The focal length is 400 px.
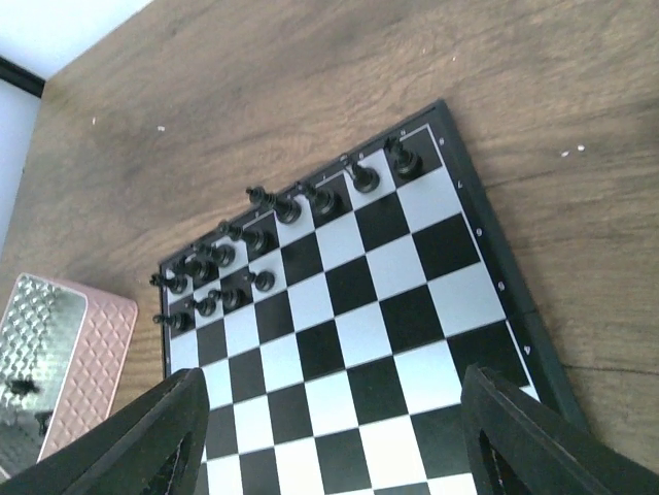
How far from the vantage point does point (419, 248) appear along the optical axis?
235 millimetres

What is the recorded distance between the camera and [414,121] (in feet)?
0.851

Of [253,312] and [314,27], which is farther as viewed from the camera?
[314,27]

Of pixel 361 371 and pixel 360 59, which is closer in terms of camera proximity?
pixel 361 371

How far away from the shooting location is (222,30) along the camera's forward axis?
1.464 ft

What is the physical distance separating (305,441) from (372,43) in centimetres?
29.5

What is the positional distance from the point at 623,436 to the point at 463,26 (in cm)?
26.0

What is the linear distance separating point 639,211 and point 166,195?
15.62 inches

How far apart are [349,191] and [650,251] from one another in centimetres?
16.7

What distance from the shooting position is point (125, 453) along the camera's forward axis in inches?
2.46

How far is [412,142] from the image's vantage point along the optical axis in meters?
0.256

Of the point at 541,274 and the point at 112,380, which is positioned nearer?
the point at 541,274

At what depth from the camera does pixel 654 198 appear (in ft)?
0.635

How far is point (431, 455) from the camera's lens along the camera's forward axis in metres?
0.203

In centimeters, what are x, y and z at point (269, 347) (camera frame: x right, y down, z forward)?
(-4.0, 6.8, 27.6)

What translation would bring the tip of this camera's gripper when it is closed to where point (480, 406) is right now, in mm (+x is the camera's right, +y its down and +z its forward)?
(32, 0, -8)

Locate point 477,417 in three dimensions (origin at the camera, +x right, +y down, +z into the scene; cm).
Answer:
(3.4, 3.9, 9.2)

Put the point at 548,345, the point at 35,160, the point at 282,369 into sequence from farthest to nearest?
the point at 35,160 > the point at 282,369 > the point at 548,345

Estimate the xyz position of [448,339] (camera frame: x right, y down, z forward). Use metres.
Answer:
(0.064, 0.049, 0.213)

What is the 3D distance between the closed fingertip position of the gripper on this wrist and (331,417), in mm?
158

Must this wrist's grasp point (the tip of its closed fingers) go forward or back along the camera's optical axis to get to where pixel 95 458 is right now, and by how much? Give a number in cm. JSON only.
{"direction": "back", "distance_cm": 3.8}

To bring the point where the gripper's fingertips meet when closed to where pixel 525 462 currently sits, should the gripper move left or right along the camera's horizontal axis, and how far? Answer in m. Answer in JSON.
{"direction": "right", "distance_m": 0.033}

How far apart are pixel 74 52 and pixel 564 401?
2.860 ft

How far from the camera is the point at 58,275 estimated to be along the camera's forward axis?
508 millimetres

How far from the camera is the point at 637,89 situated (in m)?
0.209

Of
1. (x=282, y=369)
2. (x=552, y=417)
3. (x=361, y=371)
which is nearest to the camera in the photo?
(x=552, y=417)

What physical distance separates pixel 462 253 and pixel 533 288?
41mm
